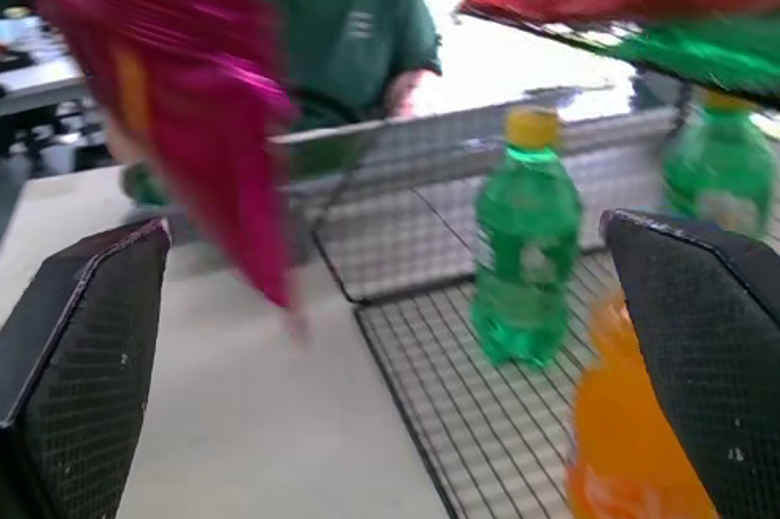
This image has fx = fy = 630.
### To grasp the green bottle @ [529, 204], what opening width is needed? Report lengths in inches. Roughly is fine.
2

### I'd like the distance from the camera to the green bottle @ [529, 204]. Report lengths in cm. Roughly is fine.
34

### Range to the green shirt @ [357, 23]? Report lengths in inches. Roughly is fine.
34

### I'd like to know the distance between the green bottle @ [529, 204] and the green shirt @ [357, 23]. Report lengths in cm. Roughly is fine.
59

